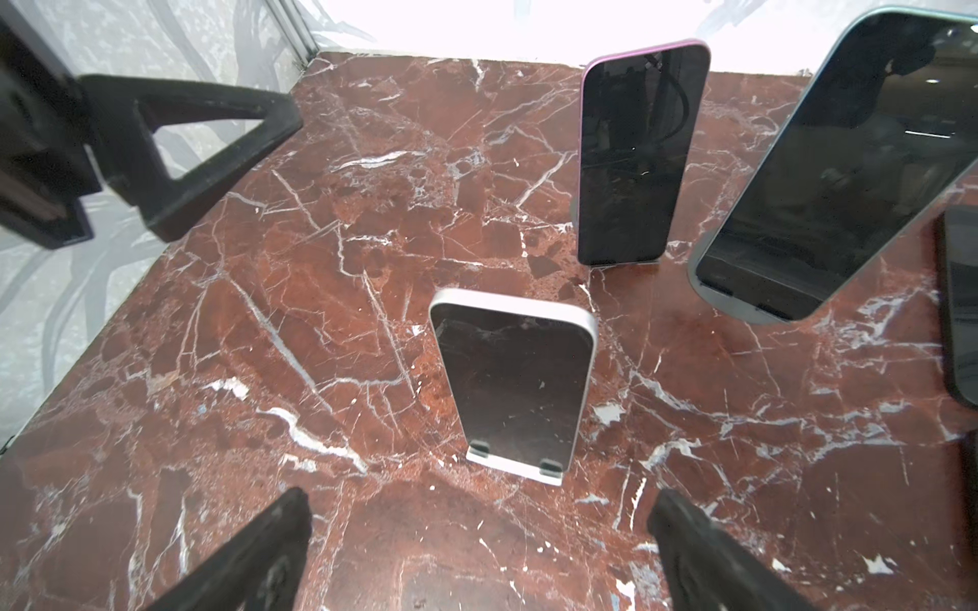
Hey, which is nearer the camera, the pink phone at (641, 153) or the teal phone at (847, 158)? the teal phone
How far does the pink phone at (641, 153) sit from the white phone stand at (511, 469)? Roughly 22.3 cm.
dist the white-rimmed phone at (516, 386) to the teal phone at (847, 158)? Just about 19.7 cm.
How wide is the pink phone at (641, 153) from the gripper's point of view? Somewhere near 7.1 cm.
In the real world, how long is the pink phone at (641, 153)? Best guess, 14.5 cm.
